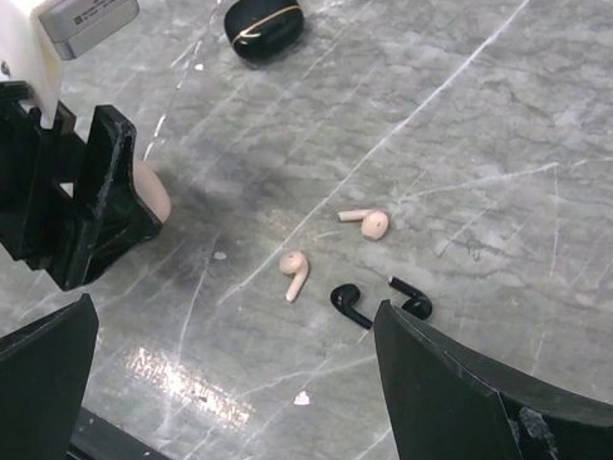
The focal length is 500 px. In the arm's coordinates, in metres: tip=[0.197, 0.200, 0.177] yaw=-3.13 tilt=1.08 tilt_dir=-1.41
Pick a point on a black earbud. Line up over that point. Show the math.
Black earbud: pixel (346, 294)
Where the gripper would land: (317, 332)
Gap right in the picture: about 0.019 m
Gap up in the picture: about 0.022 m
Picture right, in the arm's axes = (cos(yaw), sin(yaw)) = (cos(-3.13), sin(-3.13)) = (-1.000, -0.012)
Picture up, in the arm's axes = (-sin(yaw), cos(yaw)) = (0.012, -1.000)
Move = gap right * picture right + gap up * picture up = 0.019 * (-1.000, -0.012) + 0.022 * (0.012, -1.000) = (-0.019, -0.022) m
New position = tip + move = (0.197, 0.200) + (-0.019, -0.022) = (0.178, 0.178) m
Distance to move = sqrt((-0.019)^2 + (-0.022)^2) = 0.029 m
Lined up before moving (within 0.02 m)? 0.029 >= 0.02, so no
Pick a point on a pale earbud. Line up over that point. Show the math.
Pale earbud: pixel (293, 262)
Where the gripper would land: (317, 332)
Gap right in the picture: about -0.013 m
Gap up in the picture: about 0.043 m
Picture right, in the arm's axes = (cos(yaw), sin(yaw)) = (cos(-3.13), sin(-3.13)) = (-1.000, -0.012)
Picture up, in the arm's axes = (-sin(yaw), cos(yaw)) = (0.012, -1.000)
Move = gap right * picture right + gap up * picture up = -0.013 * (-1.000, -0.012) + 0.043 * (0.012, -1.000) = (0.014, -0.043) m
New position = tip + move = (0.197, 0.200) + (0.014, -0.043) = (0.211, 0.157) m
Distance to move = sqrt(0.014^2 + (-0.043)^2) = 0.045 m
Lined up before moving (within 0.02 m)? 0.045 >= 0.02, so no
